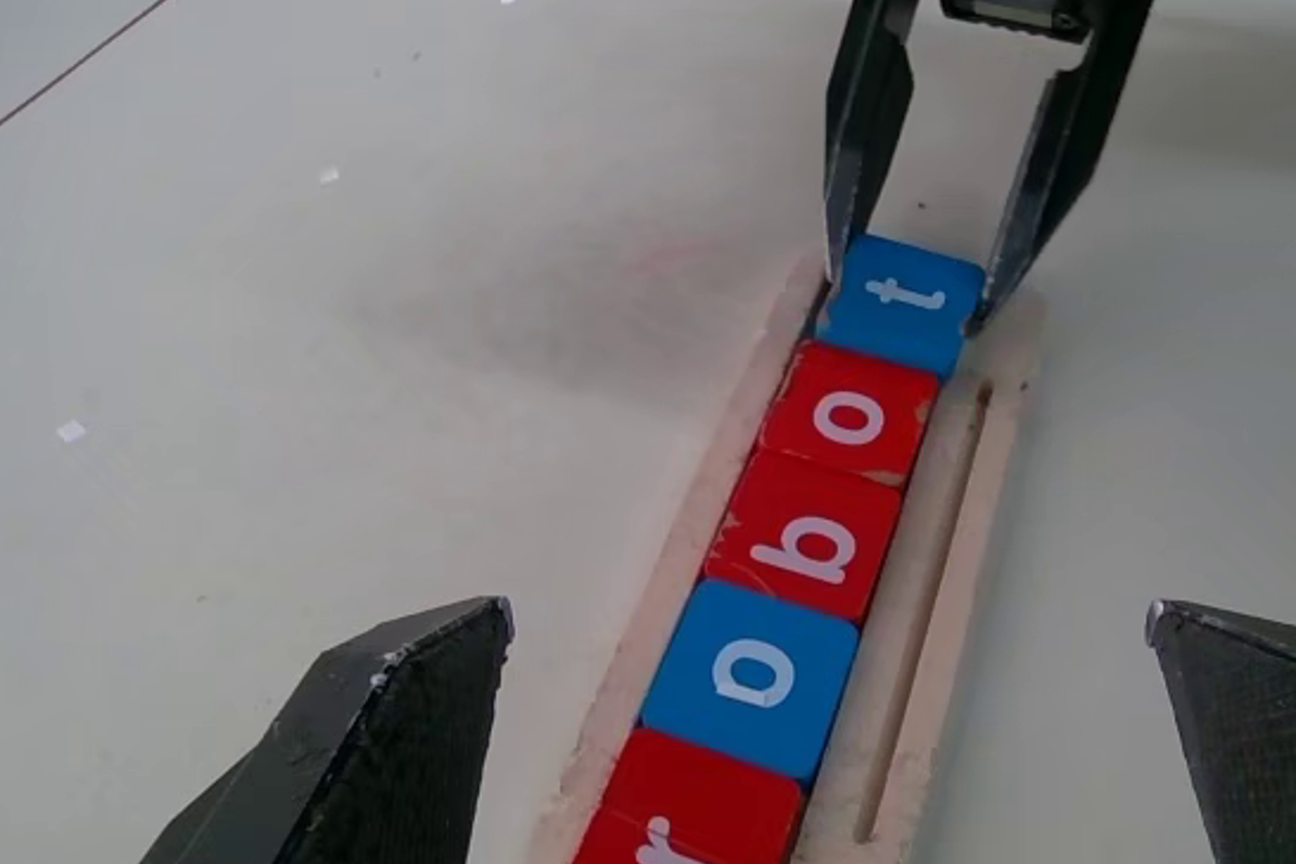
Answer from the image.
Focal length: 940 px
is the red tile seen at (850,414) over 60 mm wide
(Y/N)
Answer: N
